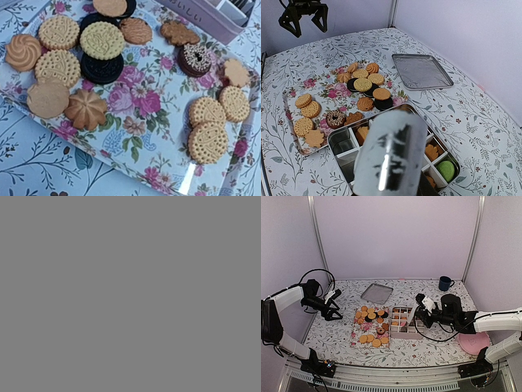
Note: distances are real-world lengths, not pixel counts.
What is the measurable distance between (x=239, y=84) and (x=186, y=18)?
0.116 meters

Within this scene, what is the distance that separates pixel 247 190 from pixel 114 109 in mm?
198

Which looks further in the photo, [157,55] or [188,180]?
[157,55]

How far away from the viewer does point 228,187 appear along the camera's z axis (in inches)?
9.33

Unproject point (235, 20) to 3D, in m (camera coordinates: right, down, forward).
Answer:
(0.148, -0.110, 0.294)

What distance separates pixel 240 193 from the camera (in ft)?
0.825

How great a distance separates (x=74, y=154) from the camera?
22.1 centimetres

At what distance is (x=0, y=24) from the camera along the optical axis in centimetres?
24.6

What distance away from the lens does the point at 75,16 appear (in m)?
0.272

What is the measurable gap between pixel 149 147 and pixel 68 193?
95 millimetres

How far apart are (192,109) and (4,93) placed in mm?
203

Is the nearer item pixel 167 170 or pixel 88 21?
pixel 167 170

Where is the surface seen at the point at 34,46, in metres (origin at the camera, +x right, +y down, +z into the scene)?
(-0.101, -0.055, 0.227)

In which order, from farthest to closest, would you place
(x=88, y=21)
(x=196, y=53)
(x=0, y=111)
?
(x=196, y=53)
(x=88, y=21)
(x=0, y=111)

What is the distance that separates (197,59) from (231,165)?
137mm

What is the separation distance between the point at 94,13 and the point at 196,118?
0.555 feet

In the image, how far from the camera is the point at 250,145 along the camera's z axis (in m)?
0.279

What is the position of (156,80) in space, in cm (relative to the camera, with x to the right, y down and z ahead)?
(3.0, -2.1, 26.7)

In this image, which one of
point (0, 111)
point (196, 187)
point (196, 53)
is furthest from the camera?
point (196, 53)

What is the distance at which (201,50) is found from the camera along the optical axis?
0.283 m

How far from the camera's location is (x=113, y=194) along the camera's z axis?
21.7 cm

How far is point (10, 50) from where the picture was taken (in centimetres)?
21.4

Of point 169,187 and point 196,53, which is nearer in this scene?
point 169,187
